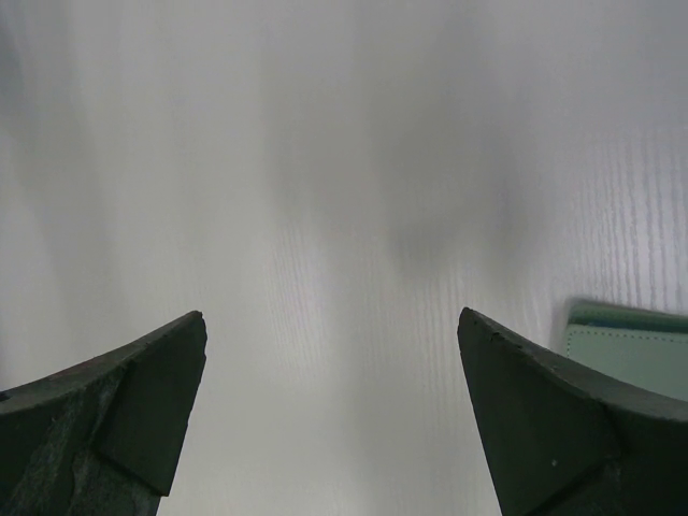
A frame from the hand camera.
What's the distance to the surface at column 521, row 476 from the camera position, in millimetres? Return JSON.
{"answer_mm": 99}
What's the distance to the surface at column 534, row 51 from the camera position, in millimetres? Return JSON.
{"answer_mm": 206}
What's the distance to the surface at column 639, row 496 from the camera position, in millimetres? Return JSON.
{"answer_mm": 64}
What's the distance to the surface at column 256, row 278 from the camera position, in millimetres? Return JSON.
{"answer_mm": 300}
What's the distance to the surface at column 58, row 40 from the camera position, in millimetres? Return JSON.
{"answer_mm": 342}
